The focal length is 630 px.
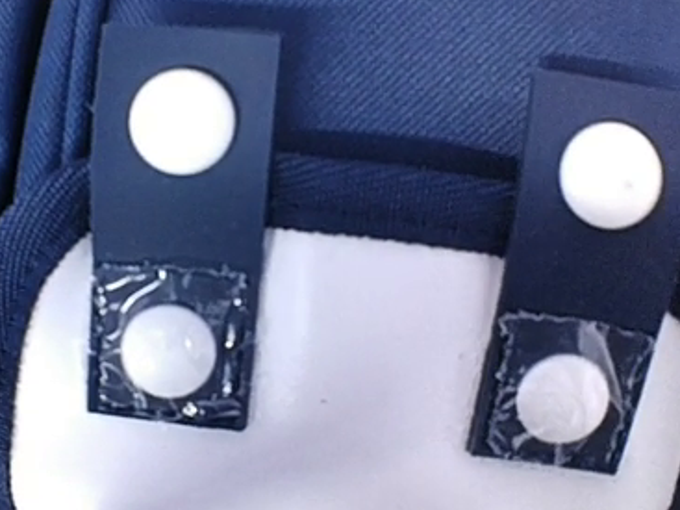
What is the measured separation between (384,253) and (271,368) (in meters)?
0.023

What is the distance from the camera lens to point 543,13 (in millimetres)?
87

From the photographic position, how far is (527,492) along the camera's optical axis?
0.295ft

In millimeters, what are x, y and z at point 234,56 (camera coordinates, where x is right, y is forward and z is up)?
(-14, 84, 28)

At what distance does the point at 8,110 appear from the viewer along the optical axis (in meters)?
0.096

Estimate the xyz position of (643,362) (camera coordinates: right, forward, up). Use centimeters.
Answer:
(4.6, 8.6, -1.6)

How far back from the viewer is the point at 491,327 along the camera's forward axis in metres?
0.088

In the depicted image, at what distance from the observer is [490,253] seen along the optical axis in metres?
0.088

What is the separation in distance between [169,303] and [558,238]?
0.055 meters

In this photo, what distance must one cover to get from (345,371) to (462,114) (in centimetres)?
4.0

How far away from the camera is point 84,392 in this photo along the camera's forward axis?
89 mm

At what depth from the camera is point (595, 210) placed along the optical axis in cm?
8.3

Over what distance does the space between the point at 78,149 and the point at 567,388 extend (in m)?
0.082

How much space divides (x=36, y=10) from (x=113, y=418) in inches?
2.84

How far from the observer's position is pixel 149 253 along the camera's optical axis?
86mm

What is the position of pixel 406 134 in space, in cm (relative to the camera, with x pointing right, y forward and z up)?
(1.0, 8.8, 1.7)

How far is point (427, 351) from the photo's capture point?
89 millimetres
